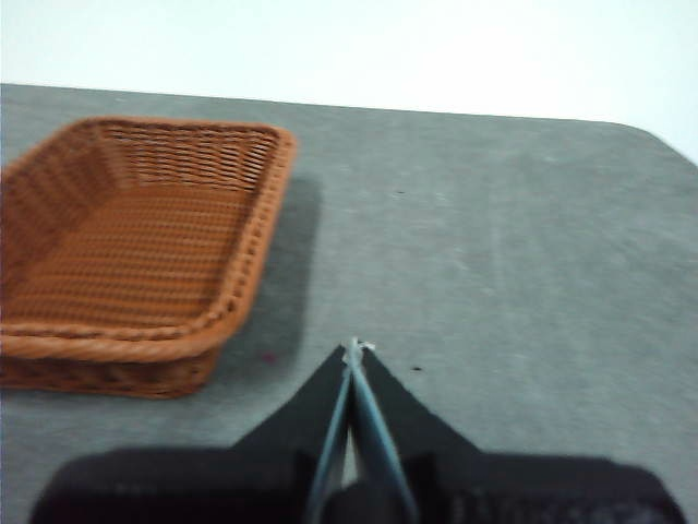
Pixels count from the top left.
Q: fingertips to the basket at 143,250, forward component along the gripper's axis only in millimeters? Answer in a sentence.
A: Along where the gripper points, the separation between its tips and the basket at 143,250 is 227 mm.
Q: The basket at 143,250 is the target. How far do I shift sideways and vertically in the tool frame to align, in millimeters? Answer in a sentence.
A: It's 157 mm left and 52 mm down in the gripper's frame.
